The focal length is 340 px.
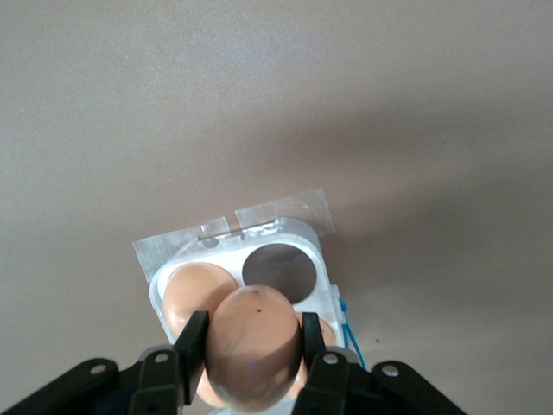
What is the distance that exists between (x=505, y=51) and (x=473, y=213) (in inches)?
3.54

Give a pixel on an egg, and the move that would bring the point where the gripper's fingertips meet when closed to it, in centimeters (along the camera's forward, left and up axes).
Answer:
(255, 346), offset (-4.0, -0.2, 0.9)

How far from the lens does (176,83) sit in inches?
7.60

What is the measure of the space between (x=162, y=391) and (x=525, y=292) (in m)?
0.23

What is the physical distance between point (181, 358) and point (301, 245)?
8.7 cm

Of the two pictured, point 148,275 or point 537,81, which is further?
point 148,275

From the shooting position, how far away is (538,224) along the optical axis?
201 mm

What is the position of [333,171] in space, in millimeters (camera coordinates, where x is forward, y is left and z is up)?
(201, -33, 22)

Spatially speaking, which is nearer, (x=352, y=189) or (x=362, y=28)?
(x=362, y=28)

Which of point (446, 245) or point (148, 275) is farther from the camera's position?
point (148, 275)

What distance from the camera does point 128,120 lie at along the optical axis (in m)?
0.20

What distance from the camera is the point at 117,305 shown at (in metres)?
0.24

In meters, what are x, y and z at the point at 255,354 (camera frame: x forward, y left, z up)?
(0.122, 0.009, -0.053)

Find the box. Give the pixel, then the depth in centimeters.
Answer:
(246,277), 20.0 centimeters

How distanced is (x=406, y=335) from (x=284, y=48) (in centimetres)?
20.2

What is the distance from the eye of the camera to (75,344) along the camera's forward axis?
259 millimetres

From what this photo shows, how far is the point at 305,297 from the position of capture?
195mm

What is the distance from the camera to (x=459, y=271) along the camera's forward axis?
21.5 cm

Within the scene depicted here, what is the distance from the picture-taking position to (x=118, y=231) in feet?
0.74
